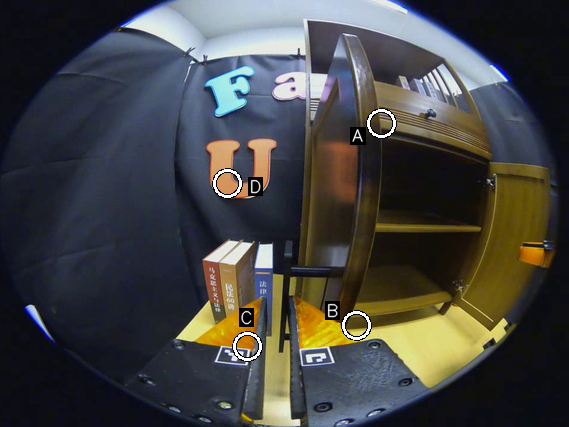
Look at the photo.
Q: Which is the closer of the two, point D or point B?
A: point B
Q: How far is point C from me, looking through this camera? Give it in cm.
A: ~7.0 cm
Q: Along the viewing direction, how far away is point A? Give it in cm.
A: ~29.1 cm
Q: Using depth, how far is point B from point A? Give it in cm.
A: ~61.7 cm
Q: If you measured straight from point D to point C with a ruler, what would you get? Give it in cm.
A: ~76.1 cm
